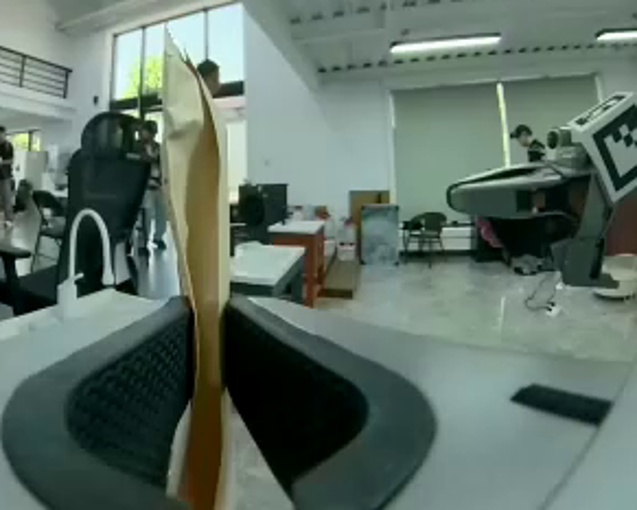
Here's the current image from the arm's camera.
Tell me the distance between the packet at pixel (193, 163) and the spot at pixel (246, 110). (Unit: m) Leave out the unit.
5.67
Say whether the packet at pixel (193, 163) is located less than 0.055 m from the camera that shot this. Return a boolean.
false
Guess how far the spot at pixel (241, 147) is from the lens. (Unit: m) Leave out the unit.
5.31
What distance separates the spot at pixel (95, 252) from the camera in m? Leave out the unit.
1.08
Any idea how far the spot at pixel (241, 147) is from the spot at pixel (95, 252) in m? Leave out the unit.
4.62
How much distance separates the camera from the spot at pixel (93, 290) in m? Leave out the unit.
1.11
